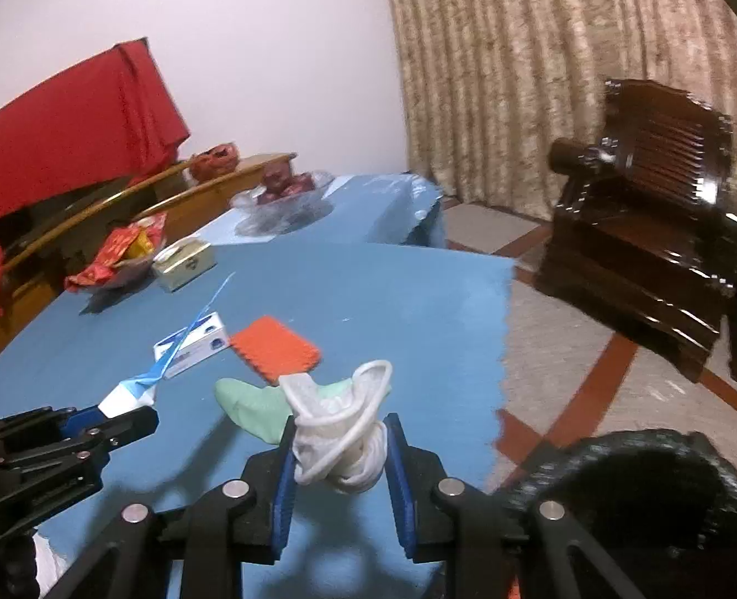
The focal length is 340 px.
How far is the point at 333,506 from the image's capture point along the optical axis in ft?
0.768

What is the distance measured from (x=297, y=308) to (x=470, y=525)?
443 millimetres

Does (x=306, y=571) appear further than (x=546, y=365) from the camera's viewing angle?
No

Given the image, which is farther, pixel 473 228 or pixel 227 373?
pixel 473 228

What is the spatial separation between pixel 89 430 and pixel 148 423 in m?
0.042

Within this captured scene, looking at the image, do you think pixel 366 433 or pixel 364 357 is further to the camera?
pixel 364 357

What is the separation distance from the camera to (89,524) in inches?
7.90

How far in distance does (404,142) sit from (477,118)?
0.696 m

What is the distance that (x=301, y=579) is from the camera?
0.181 metres

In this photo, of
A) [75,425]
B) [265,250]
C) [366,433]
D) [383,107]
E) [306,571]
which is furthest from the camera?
[383,107]

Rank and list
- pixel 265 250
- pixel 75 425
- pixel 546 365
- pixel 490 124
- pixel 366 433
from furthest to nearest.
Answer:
pixel 490 124 > pixel 546 365 > pixel 265 250 > pixel 75 425 > pixel 366 433

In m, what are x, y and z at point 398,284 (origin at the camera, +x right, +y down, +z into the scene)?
(0.043, -0.023, 0.491)

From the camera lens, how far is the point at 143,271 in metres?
0.653

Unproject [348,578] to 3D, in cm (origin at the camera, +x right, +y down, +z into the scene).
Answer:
(-1.0, 19.6, 18.1)

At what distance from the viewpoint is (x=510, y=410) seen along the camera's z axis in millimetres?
854

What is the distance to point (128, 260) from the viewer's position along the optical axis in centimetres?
59.9

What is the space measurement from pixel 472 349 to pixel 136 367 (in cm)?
47.0

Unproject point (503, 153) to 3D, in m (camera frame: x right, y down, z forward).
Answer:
(0.891, -0.977, 1.971)

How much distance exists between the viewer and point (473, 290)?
1.500 ft

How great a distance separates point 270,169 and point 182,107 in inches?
48.06

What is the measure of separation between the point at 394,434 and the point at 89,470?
0.136 metres

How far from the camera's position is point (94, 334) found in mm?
529

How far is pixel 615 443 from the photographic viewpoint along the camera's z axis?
205mm
